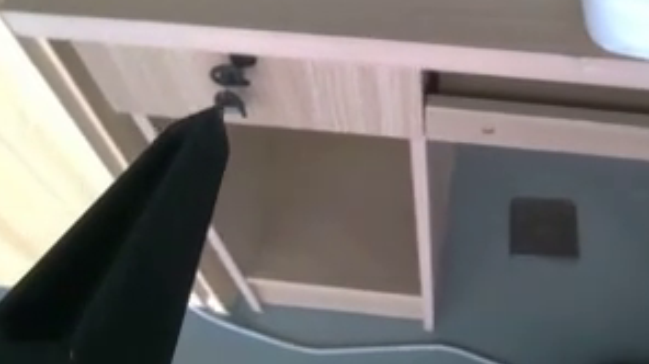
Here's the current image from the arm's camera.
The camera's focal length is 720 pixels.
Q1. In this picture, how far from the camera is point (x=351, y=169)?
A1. 113.8 centimeters.

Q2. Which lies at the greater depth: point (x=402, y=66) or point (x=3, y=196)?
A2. Point (x=3, y=196).

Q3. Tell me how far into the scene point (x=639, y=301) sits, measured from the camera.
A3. 109.6 centimeters.

